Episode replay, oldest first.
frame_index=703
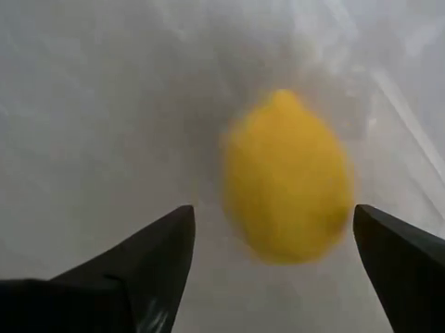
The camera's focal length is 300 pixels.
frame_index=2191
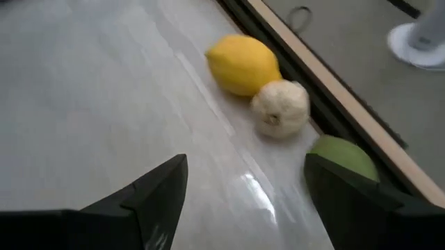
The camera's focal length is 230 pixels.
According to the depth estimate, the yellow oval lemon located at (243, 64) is twenty centimetres from the camera.
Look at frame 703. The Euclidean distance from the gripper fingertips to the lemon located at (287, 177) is two centimetres.
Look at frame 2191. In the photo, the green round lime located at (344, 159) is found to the right of the gripper.
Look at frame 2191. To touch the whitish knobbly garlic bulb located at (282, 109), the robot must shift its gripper three centimetres to the right, one centimetre up and eight centimetres forward.
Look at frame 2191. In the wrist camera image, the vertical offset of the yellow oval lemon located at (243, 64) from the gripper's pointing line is four centimetres up.
